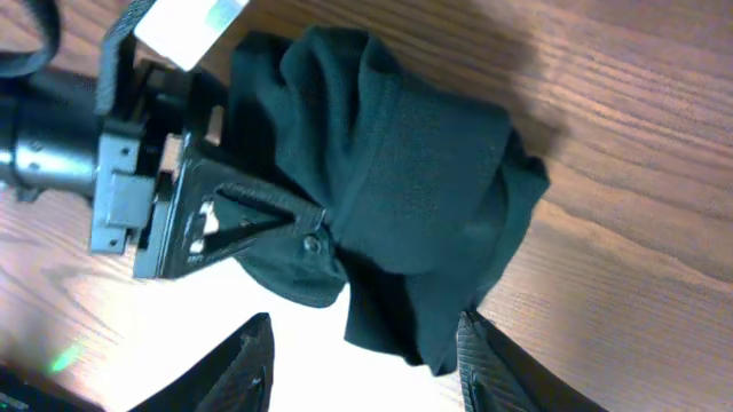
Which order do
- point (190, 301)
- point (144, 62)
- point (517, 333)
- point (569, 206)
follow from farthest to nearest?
point (190, 301), point (517, 333), point (569, 206), point (144, 62)

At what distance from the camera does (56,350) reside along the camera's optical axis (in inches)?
15.68

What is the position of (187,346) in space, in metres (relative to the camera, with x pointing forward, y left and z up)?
(0.355, 0.169, -0.137)

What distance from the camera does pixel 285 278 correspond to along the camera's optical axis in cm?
22.9

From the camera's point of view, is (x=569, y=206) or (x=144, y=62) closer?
(x=144, y=62)

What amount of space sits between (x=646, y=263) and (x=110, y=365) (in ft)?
1.618

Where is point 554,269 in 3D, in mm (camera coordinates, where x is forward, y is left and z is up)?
(256, -133, -45)

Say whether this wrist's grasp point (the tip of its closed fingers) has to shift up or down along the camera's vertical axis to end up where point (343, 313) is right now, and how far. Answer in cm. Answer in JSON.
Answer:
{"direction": "down", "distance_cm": 5.4}

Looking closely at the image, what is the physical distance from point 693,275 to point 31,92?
372 millimetres

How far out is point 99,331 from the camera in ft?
1.226

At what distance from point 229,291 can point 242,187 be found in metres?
0.190

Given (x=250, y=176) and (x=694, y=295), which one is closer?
(x=250, y=176)

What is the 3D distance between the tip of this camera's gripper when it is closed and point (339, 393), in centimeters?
27.6

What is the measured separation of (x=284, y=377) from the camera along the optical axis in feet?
1.121

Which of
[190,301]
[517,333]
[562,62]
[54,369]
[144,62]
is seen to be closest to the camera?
[144,62]

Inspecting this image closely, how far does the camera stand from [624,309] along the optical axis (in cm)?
25.5

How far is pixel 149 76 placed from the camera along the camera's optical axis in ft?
0.597

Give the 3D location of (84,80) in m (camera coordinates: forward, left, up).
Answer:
(0.165, 0.125, 0.055)

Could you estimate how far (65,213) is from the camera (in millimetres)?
330

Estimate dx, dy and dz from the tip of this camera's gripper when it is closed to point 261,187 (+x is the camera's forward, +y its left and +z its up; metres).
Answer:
(0.072, 0.045, 0.043)

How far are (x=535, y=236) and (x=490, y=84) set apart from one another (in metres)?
0.106

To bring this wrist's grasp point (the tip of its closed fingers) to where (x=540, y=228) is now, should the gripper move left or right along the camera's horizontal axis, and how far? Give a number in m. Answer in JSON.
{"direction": "right", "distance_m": 0.119}

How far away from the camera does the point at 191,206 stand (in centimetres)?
15.3

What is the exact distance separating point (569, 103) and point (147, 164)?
0.748 ft

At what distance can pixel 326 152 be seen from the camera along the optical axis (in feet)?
0.576

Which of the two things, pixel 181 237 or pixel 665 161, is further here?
pixel 665 161

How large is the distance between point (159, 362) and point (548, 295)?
365 millimetres
